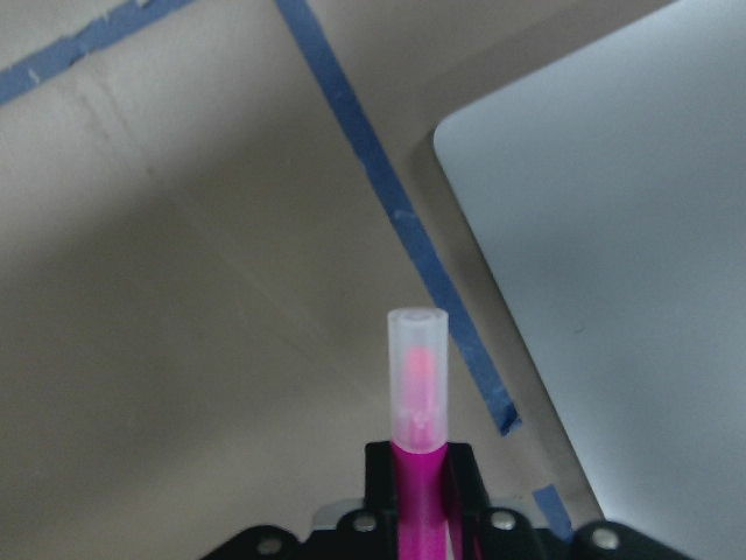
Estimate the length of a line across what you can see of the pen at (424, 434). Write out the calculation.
Physical size ≈ 1.5 cm
Endpoints: (392, 434), (447, 434)
Size in the image = 447 - 392 = 55 px
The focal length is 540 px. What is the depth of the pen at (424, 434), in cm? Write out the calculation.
Depth = focal length · physical size / size in the image = 540 · 1.5 / 55 = 14.7 cm
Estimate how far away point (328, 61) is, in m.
0.191
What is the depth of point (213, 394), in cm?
21.8
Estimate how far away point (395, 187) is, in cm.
20.2
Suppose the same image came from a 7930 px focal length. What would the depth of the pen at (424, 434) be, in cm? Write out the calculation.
Depth = focal length · physical size / size in the image = 7930 · 1.5 / 55 = 216.3 cm
